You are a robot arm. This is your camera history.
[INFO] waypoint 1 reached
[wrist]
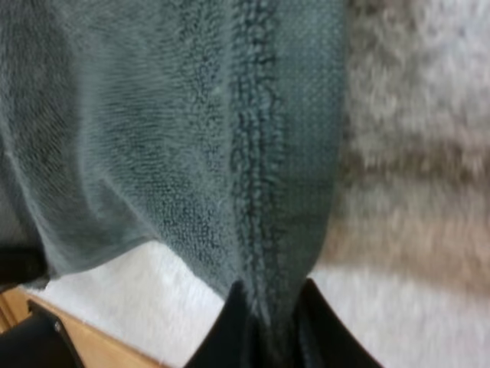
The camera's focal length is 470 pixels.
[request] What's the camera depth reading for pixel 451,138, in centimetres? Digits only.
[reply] 9.3
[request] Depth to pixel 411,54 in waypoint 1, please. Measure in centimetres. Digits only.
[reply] 9.0
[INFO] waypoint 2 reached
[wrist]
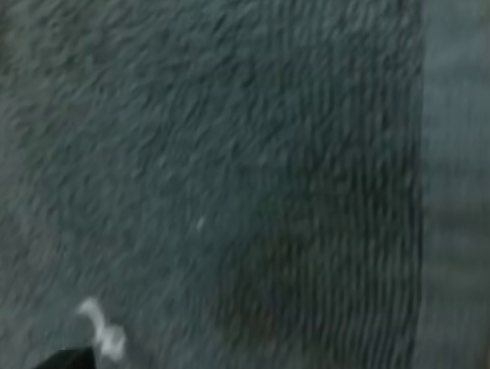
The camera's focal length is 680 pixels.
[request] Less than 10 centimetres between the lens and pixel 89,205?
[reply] No.
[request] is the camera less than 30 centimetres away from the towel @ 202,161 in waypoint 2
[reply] Yes.
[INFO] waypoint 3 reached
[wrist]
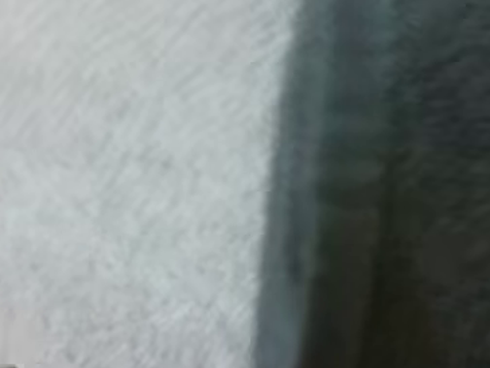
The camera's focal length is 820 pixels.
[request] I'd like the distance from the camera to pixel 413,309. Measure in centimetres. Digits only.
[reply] 16.2
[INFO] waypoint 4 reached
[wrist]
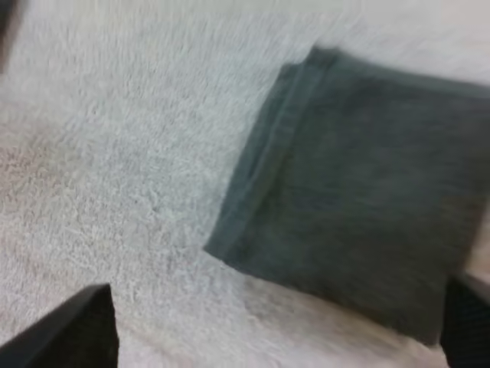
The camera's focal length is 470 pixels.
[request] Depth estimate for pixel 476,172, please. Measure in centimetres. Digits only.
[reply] 26.9
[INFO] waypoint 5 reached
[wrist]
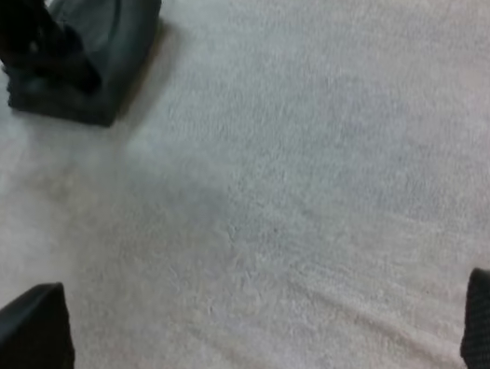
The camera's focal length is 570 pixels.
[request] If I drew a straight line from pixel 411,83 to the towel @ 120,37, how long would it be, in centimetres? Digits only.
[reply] 29.0
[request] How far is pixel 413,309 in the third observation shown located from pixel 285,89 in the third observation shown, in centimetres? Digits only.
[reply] 5.3
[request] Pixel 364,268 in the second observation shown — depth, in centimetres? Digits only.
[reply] 12.4
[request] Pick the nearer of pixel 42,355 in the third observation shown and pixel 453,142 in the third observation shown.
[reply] pixel 453,142 in the third observation shown
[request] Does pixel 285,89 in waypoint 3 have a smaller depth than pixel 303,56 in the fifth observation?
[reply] Yes.
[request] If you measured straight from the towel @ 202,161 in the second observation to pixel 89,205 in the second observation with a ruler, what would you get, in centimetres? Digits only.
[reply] 3.5
